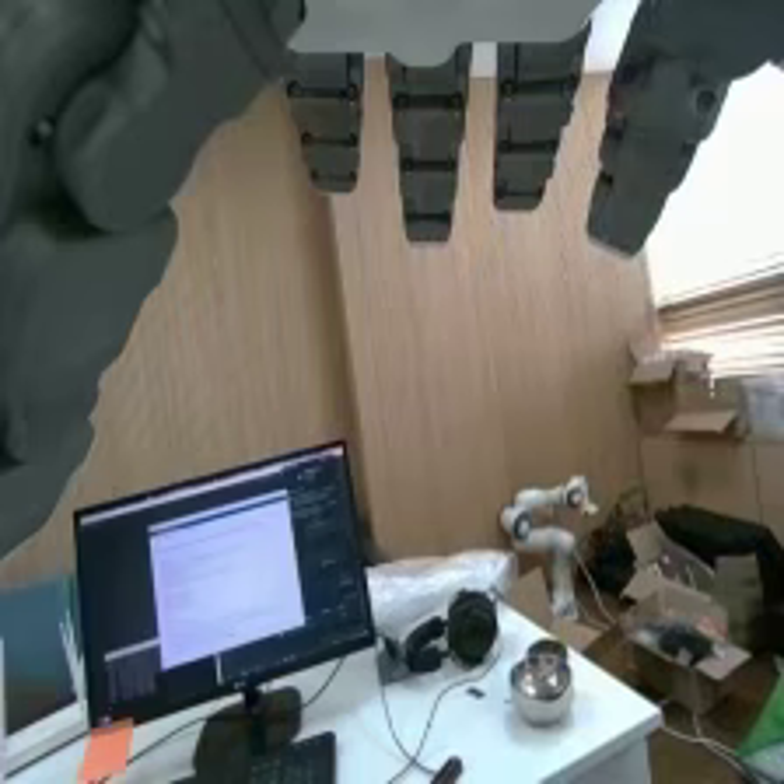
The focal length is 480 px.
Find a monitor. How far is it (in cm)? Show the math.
Position in the image: (204, 589)
Endpoints: (83, 623), (357, 550)
Size in pixels = √((357 − 83)² + (623 − 550)²) = 284 px
Actual size ≈ 52.4 cm
Depth = focal length × actual size / size in pixels = 480 × 52.4 / 284 = 88.6 cm
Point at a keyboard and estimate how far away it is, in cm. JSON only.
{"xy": [313, 757], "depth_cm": 82.0}
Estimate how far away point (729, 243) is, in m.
2.853
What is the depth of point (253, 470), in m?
0.984
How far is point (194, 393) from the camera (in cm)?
247.1
